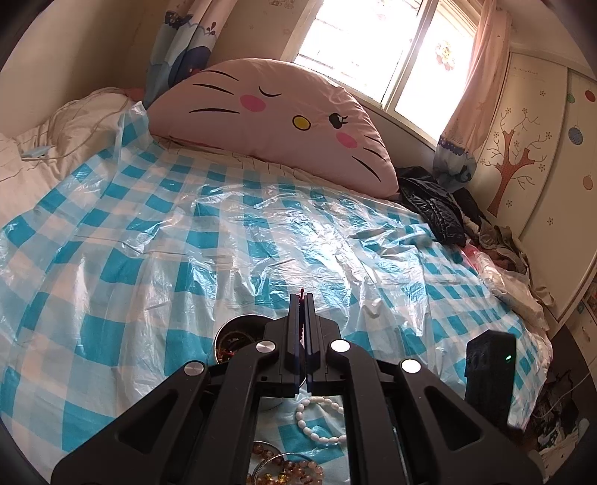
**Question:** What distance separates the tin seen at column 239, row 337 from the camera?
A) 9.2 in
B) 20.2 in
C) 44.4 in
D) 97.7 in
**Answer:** A)

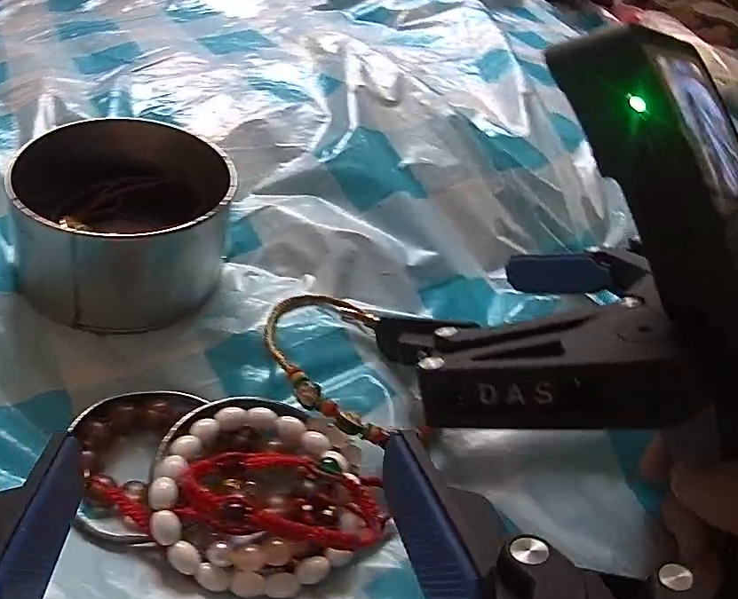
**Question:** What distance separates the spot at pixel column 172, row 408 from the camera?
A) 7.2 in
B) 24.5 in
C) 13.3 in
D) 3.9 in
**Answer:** A)

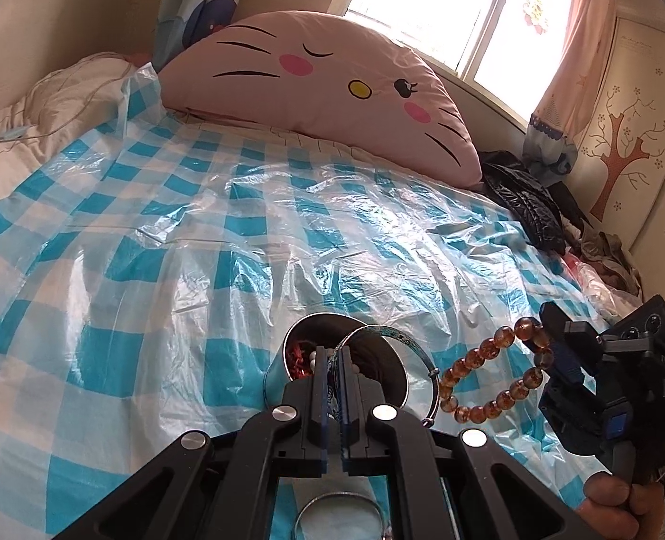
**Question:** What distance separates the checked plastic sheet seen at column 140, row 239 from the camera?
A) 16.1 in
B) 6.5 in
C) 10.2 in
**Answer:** C)

